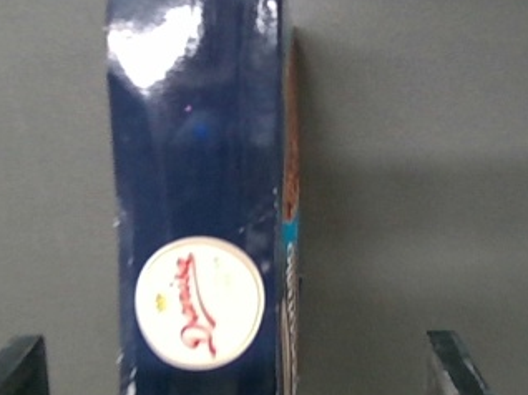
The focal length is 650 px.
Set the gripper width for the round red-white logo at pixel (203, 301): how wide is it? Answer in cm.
3.0 cm.
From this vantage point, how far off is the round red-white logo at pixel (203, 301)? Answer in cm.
15.1 cm.
